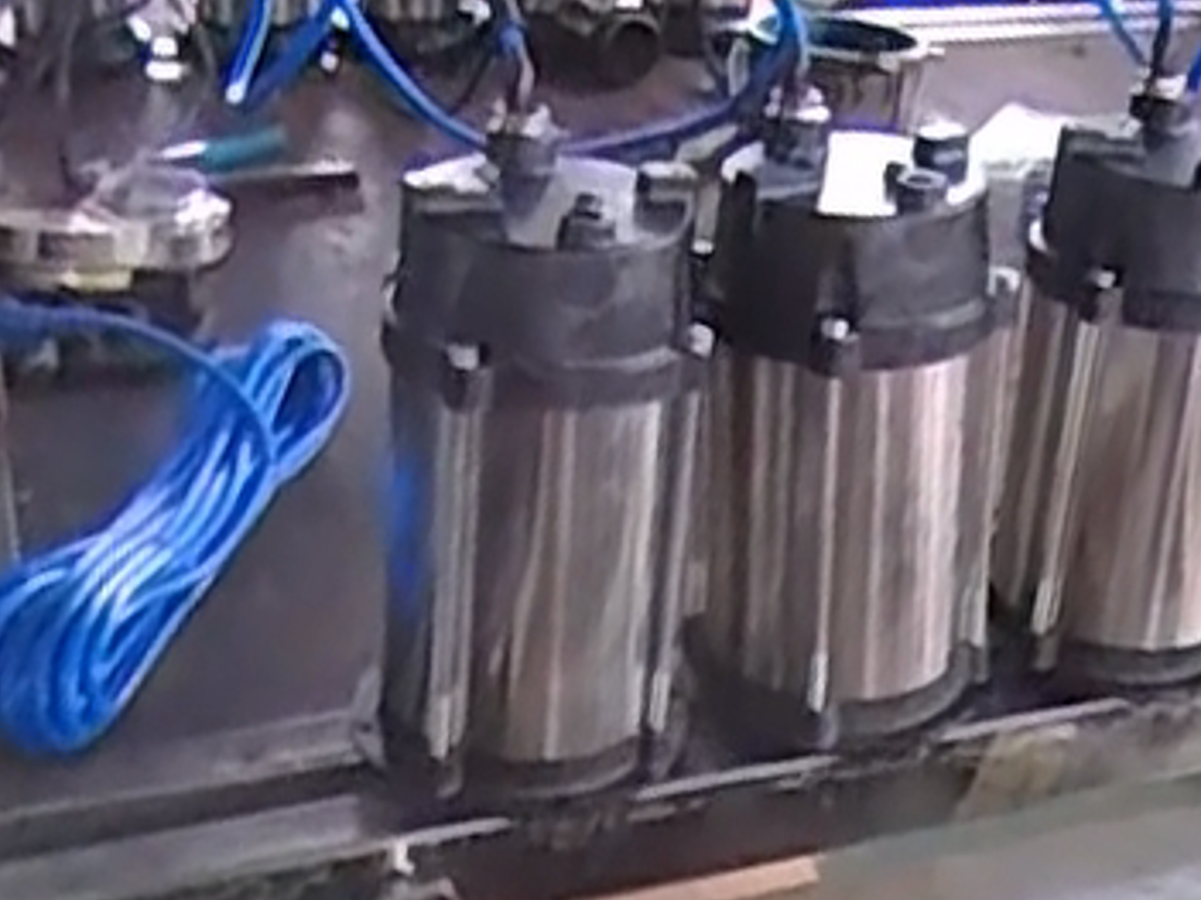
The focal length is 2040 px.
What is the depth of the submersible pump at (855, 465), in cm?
90.7
